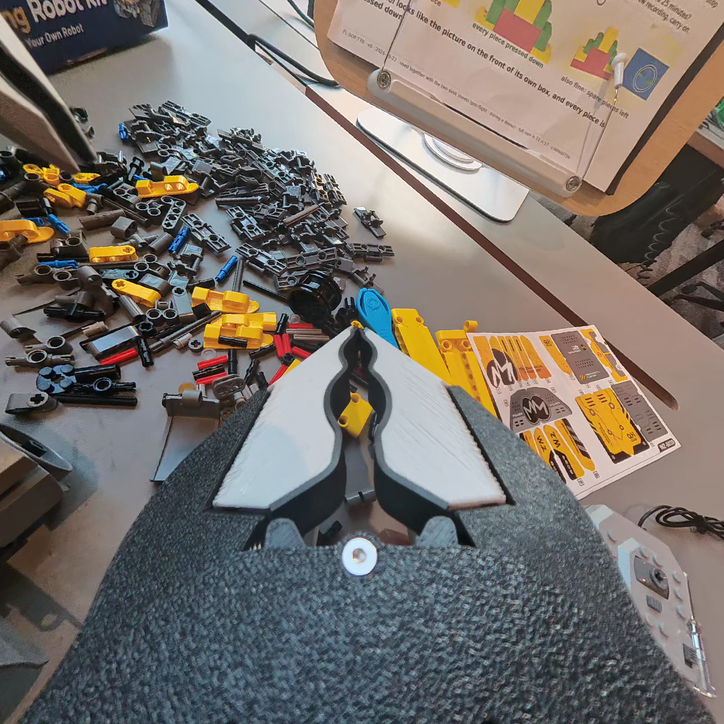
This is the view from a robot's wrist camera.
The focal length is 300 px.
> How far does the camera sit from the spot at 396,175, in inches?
13.2
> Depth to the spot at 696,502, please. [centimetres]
23.9
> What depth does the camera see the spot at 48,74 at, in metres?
0.244
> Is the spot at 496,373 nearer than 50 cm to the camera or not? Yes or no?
yes
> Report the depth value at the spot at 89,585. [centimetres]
12.0
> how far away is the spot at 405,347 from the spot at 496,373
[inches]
2.7
